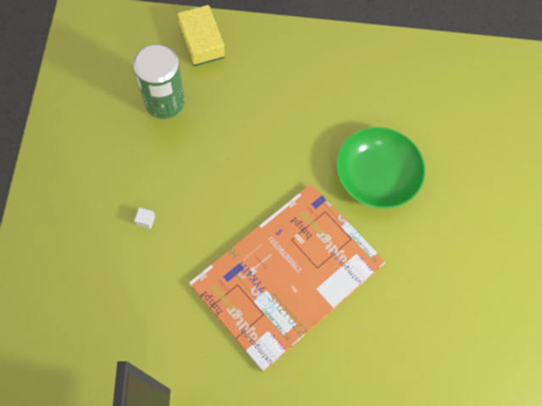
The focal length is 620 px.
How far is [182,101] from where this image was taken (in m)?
1.010

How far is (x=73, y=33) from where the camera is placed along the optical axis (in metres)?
1.075

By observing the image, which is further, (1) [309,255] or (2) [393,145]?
(2) [393,145]

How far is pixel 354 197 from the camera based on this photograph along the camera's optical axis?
957 millimetres

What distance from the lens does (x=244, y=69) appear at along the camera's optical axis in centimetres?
106.5

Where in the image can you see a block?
[145, 218]

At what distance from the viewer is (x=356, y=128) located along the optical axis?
1035 mm

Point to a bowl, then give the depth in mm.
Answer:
(381, 167), 1008 mm

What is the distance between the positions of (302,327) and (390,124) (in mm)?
374

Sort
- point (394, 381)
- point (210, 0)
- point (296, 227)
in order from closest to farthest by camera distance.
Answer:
point (394, 381), point (296, 227), point (210, 0)

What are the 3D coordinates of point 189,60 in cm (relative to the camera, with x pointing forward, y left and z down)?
(106.6, 14.0, -24.4)

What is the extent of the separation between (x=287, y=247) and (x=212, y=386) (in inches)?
8.99

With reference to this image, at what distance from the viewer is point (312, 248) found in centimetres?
94.5

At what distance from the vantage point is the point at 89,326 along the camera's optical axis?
903 mm

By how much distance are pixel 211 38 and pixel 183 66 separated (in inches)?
2.72

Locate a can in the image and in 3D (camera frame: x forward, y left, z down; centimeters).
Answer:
(159, 81), at (91.4, 16.3, -17.8)

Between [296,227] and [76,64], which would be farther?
[76,64]

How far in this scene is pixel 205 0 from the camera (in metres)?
1.961

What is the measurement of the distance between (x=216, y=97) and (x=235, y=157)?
115mm

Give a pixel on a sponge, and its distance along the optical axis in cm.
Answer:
(201, 35), 103.9 cm

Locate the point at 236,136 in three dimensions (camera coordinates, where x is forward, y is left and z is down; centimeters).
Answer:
(102.0, 5.6, -10.9)
